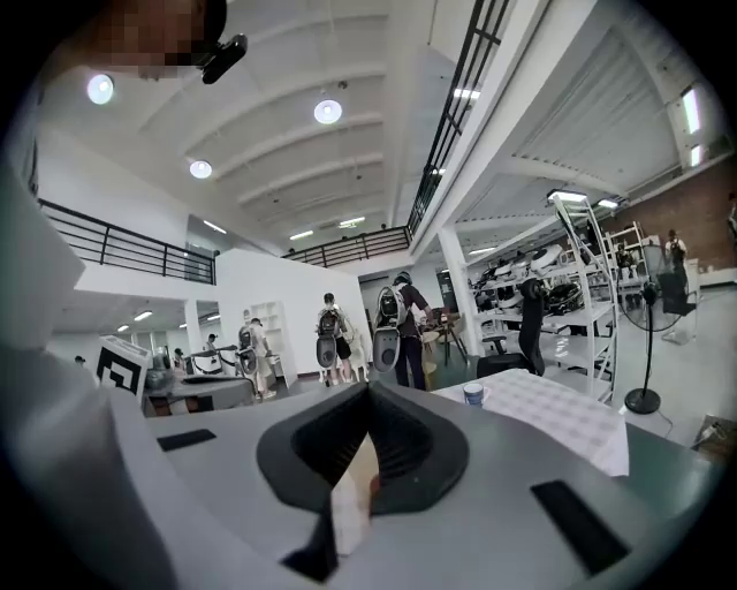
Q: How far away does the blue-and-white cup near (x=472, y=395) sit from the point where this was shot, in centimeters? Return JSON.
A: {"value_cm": 53.1}
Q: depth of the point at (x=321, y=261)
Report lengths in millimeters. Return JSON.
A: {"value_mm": 5359}
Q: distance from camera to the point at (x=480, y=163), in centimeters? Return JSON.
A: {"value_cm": 140.3}
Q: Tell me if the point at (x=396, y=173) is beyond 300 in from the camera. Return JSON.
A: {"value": false}
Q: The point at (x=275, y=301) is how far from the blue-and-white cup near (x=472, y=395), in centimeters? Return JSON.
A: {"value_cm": 399.9}
